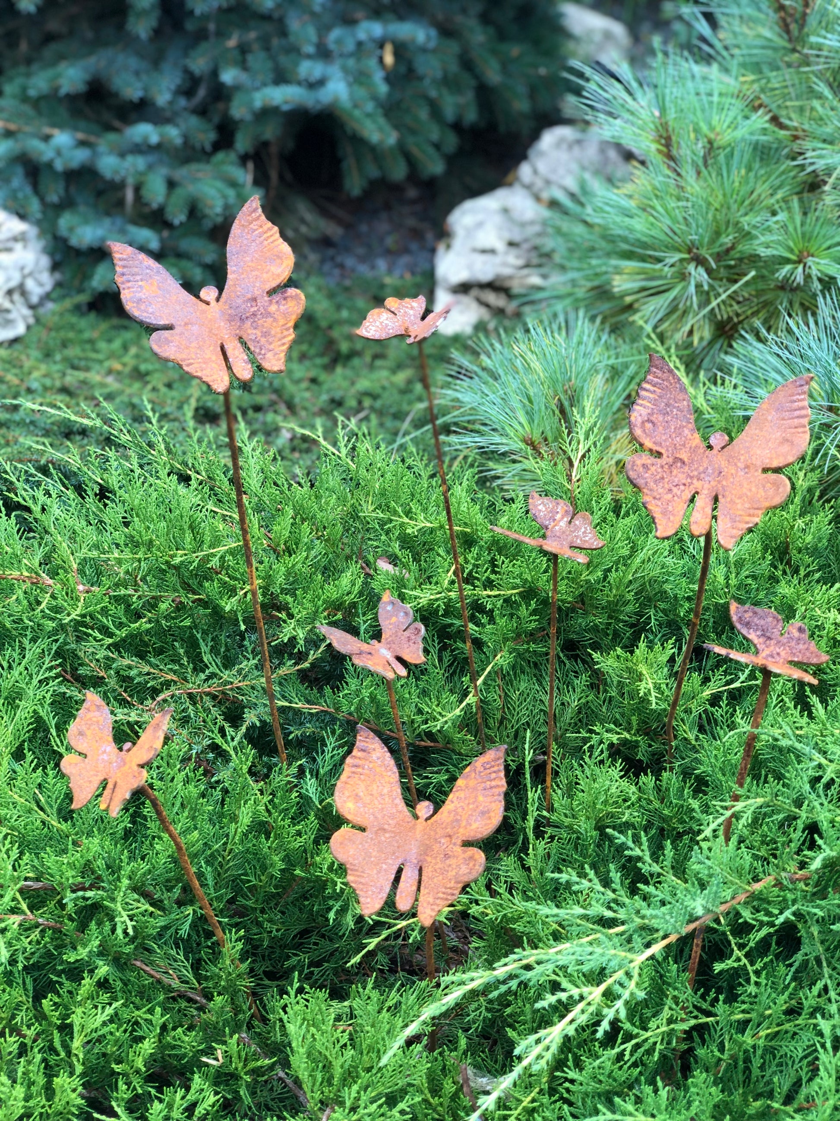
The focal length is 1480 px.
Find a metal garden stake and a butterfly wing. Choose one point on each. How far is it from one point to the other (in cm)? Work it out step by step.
Metal garden stake: at (219, 344), depth: about 99.5 cm
Butterfly wing: at (374, 816), depth: about 99.1 cm
Gap across the image: about 33.3 cm
Depth gap = 99.5 - 99.1 = 0.4 cm
Distance = sqrt(gap across the image^2 + depth gap^2) = sqrt(33.3^2 + 0.4^2) = 33.3 cm
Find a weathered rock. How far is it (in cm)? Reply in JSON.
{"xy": [513, 228], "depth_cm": 229.7}
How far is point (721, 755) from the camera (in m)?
1.138
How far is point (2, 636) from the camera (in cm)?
134.7
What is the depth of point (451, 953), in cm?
116.8
